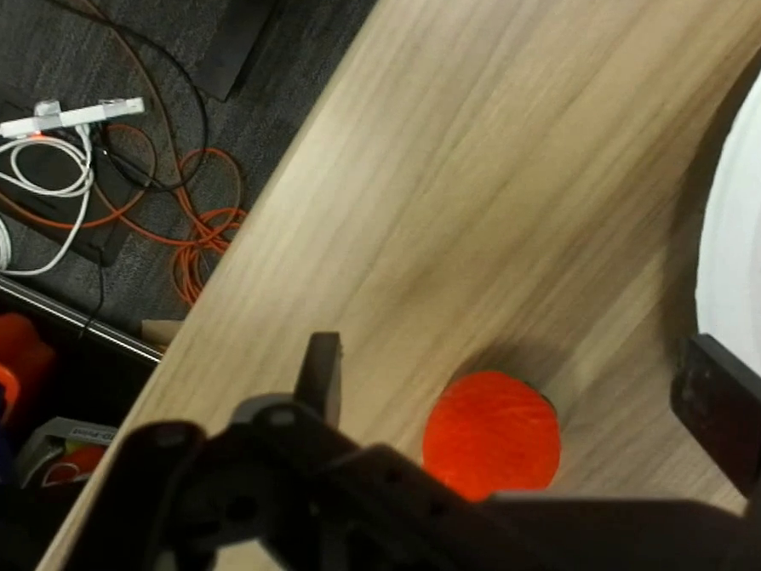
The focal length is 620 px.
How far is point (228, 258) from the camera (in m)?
0.211
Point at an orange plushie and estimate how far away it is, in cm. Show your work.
Pixel: (494, 434)
Endpoints: (421, 446), (558, 422)
Size in pixels = √((558 − 421)² + (446 − 422)²) = 139 px
Actual size ≈ 4.2 cm
Distance = focal length × actual size ÷ size in pixels = 620 × 4.2 ÷ 139 = 18.7 cm
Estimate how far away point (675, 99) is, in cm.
19.2
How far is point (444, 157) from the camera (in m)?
0.199
